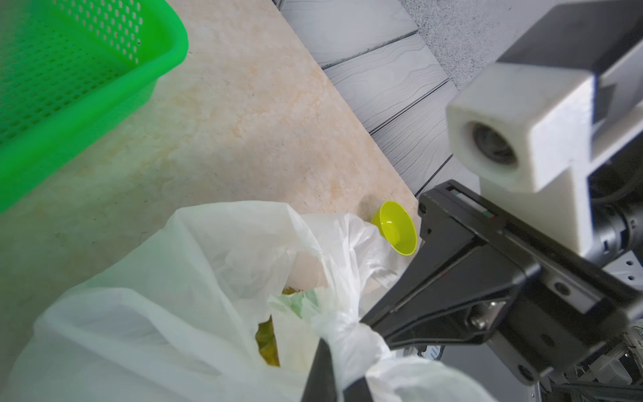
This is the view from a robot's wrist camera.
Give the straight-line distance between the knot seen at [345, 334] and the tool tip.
Around 1.4 cm, I'd say.
